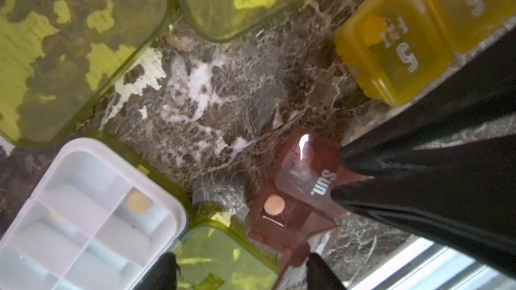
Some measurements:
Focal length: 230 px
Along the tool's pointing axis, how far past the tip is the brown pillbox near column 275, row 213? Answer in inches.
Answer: 0.7 in.
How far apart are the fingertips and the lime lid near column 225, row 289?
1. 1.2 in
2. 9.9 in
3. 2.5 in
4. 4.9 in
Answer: 3
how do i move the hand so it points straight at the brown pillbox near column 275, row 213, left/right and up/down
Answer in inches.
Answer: 0.6 in to the right, 0.3 in up.
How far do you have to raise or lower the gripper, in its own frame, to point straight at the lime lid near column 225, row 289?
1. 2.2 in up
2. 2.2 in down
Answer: 2
